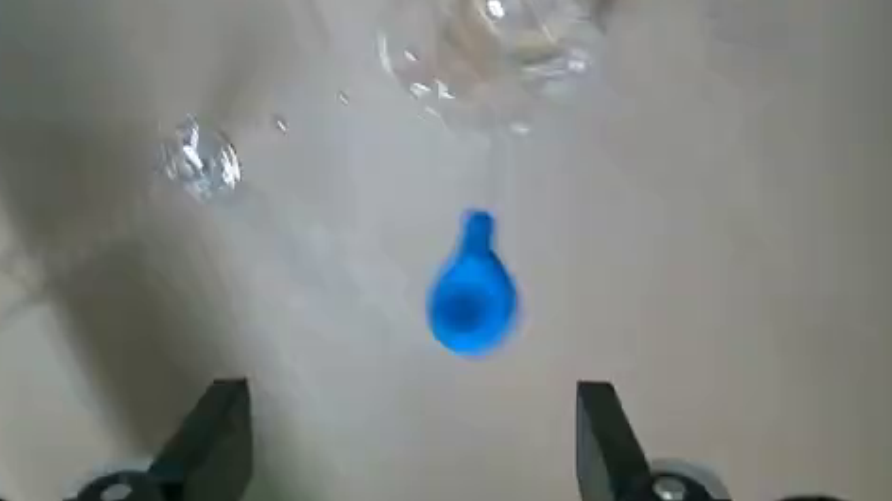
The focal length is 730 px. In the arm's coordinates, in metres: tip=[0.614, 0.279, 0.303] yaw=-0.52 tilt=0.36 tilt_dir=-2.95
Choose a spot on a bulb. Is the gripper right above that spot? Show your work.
Bulb: at (473, 295)
Spot straight below the gripper: (583, 72)
Gap right in the image ~ -0.010 m
Gap up in the image ~ -0.025 m
Image right, in the arm's axes = (cos(yaw), sin(yaw)) = (cos(-0.52), sin(-0.52)) = (0.868, -0.497)
Image up, in the arm's axes = (-sin(yaw), cos(yaw)) = (0.497, 0.868)
Move = gap right * image right + gap up * image up = -0.010 * (0.868, -0.497) + (-0.025) * (0.497, 0.868) = (-0.021, -0.017) m
New position = tip + move = (0.614, 0.279) + (-0.021, -0.017) = (0.593, 0.262) m
Distance to move = sqrt((-0.021)**2 + (-0.017)**2) = 0.027 m
Lined up (within 0.02 m)? 0.027 >= 0.02, so no
